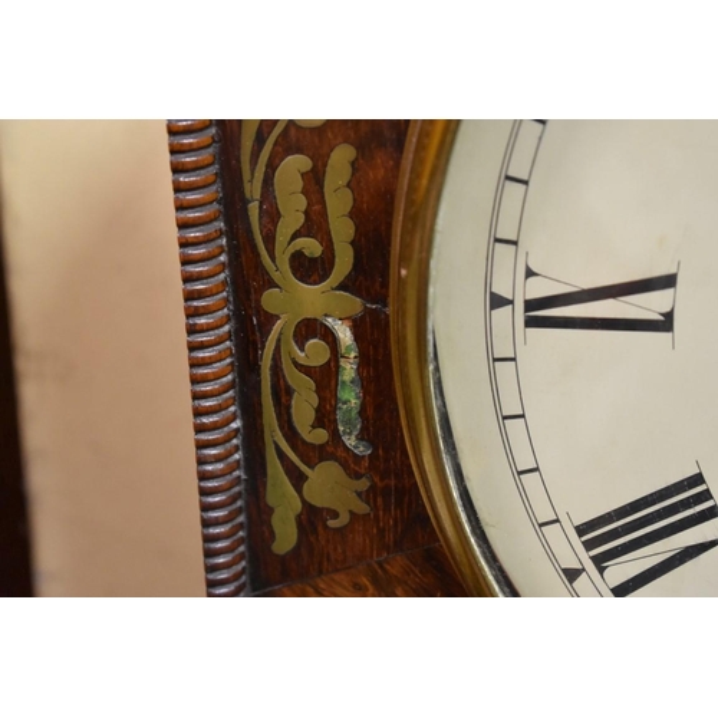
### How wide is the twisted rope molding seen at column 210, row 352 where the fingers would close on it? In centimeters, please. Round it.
1

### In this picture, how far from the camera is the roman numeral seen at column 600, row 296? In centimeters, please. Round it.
39

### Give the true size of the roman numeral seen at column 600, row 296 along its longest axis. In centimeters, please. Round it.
4

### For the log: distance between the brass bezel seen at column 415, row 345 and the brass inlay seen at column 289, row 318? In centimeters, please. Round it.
4

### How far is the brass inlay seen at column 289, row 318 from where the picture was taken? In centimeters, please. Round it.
40

